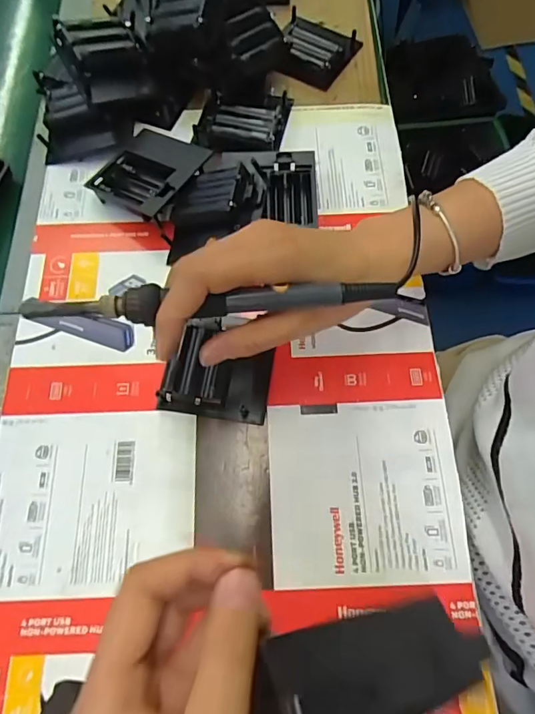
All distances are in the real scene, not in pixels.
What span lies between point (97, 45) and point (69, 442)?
32.9cm

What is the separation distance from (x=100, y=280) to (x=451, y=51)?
108.0 cm

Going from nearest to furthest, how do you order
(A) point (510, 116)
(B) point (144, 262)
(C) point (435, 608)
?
(C) point (435, 608) < (B) point (144, 262) < (A) point (510, 116)

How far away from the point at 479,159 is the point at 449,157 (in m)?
0.07

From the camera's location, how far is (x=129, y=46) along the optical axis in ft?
1.32

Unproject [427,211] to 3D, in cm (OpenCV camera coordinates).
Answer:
(10.3, -9.4, 29.9)

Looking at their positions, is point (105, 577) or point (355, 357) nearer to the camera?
point (105, 577)

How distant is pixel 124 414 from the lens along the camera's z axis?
0.33 metres

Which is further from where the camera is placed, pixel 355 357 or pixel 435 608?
pixel 355 357

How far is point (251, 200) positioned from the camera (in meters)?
0.35

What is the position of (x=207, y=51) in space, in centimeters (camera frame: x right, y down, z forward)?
(-5.1, -25.9, 39.1)

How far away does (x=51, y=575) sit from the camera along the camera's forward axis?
0.965ft

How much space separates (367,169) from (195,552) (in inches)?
13.96

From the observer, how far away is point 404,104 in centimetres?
101.2

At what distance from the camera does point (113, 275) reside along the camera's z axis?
0.38m

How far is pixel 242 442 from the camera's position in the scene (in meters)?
0.33

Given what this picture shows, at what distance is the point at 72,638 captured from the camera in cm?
28.1

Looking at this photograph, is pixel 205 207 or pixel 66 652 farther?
pixel 205 207

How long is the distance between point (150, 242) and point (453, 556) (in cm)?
32.3

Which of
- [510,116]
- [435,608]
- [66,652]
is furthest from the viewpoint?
[510,116]

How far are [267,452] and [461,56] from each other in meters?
1.14

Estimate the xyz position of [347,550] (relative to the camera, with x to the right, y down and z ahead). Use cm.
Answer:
(5.2, 12.5, 29.8)

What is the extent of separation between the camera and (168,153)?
1.264 ft
